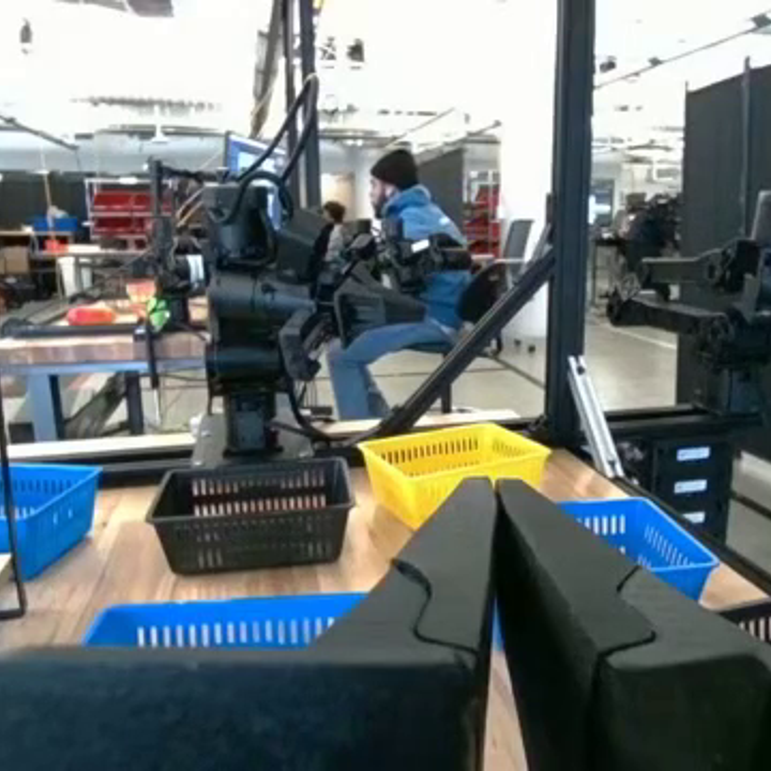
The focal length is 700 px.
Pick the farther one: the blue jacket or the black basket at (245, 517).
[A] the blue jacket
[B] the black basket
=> [A] the blue jacket
